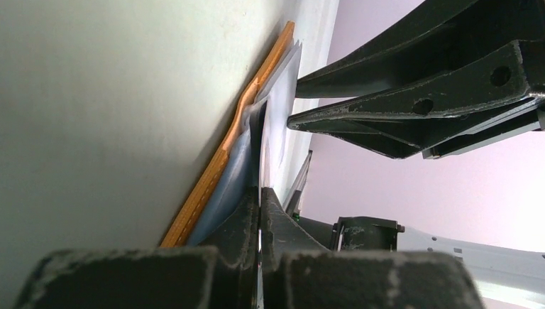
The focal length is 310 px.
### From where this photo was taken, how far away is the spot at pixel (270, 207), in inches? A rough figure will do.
4in from the camera.

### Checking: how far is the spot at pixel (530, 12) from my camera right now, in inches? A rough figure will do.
Its depth is about 5in.

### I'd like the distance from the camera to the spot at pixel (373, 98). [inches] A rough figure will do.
7in or so.

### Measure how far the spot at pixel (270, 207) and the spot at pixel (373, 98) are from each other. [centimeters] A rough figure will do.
It's about 9cm.

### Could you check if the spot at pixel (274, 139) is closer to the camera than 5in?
No.

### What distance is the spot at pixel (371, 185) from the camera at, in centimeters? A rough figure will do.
Approximately 71cm.

